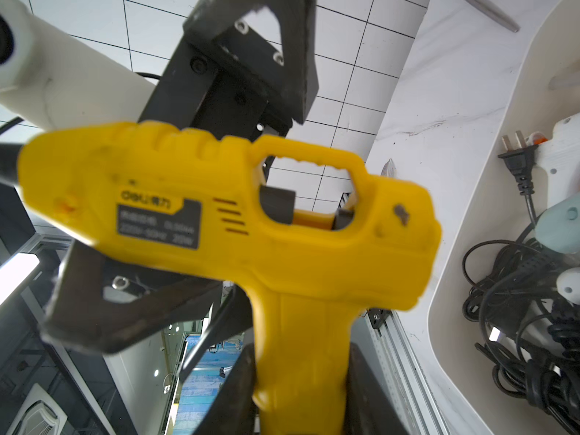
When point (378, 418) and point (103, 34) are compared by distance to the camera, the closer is point (378, 418).
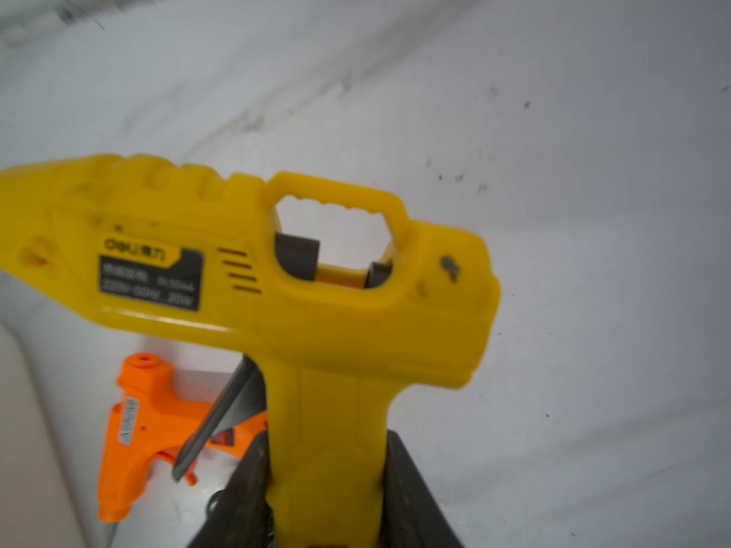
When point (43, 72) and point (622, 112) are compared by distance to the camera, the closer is point (622, 112).
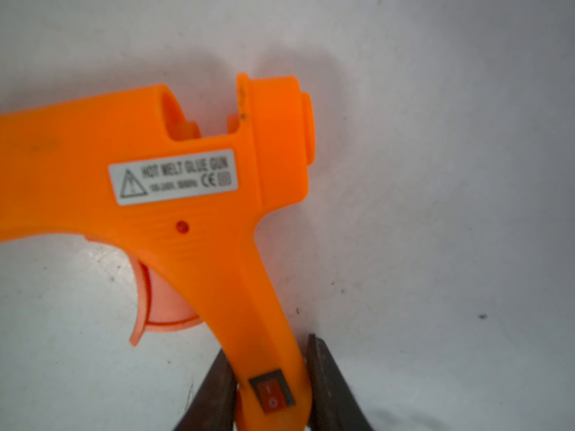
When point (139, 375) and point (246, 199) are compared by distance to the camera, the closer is point (246, 199).
